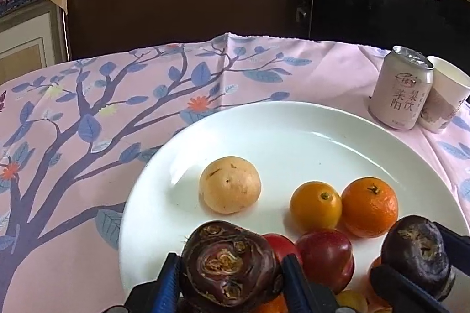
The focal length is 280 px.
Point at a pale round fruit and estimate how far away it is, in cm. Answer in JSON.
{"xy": [229, 185], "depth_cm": 18.6}
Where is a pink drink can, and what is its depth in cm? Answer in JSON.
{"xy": [401, 89], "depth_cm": 25.3}
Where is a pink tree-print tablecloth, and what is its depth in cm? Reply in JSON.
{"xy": [29, 188], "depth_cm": 22.4}
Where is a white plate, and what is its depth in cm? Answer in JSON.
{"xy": [307, 129], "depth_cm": 25.2}
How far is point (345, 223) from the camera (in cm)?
19.0
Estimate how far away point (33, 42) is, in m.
0.715
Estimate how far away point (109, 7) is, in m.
0.749
